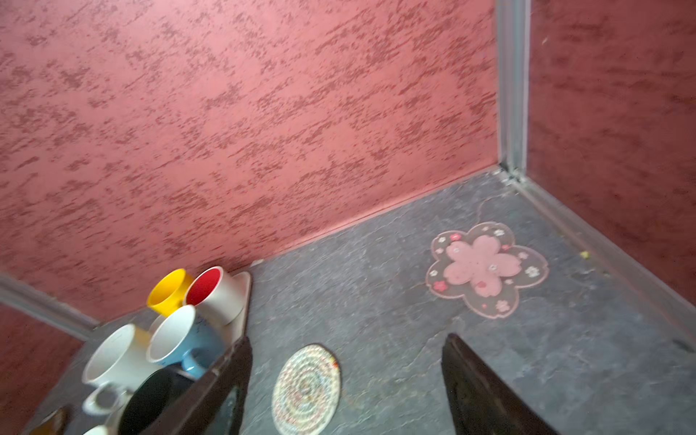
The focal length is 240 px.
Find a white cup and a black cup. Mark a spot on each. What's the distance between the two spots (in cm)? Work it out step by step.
White cup: pixel (216, 293), depth ≈ 45.2 cm
Black cup: pixel (134, 420), depth ≈ 32.4 cm
Offset in the image plane ≈ 12.5 cm
Depth offset = 45.2 - 32.4 = 12.8 cm
Total distance = √(offset in the image plane² + depth offset²) = √(12.5² + 12.8²) = 17.9 cm
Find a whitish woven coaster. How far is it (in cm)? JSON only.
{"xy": [308, 385], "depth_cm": 34.6}
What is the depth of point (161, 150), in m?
0.45
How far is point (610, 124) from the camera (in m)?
0.30
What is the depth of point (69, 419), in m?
0.49
